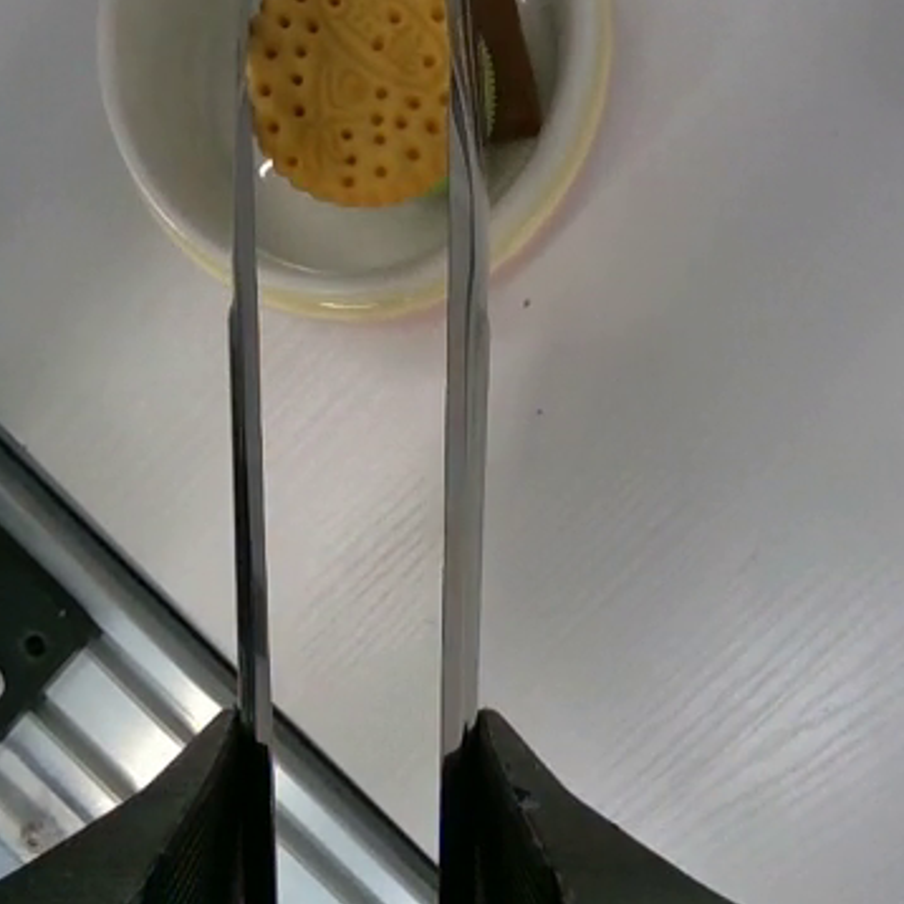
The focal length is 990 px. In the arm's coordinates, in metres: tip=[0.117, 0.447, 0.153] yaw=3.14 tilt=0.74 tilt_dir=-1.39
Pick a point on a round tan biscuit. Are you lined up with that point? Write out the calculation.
Round tan biscuit: at (347, 49)
Where the gripper would land if it went straight down: (444, 593)
Gap right in the picture ≈ -0.012 m
Gap up in the picture ≈ 0.115 m
Picture right, in the arm's axes = (cos(yaw), sin(yaw)) = (cos(3.14), sin(3.14)) = (-1.000, 0.002)
Picture up, in the arm's axes = (-sin(yaw), cos(yaw)) = (-0.002, -1.000)
Move = gap right × picture right + gap up × picture up = -0.012 × (-1.000, 0.002) + 0.115 × (-0.002, -1.000) = (0.012, -0.115) m
New position = tip + move = (0.117, 0.447) + (0.012, -0.115) = (0.129, 0.332) m
Length of the move = √(0.012² + (-0.115)²) = 0.116 m
Lined up (within 0.02 m)? 0.116 ≥ 0.02, so no
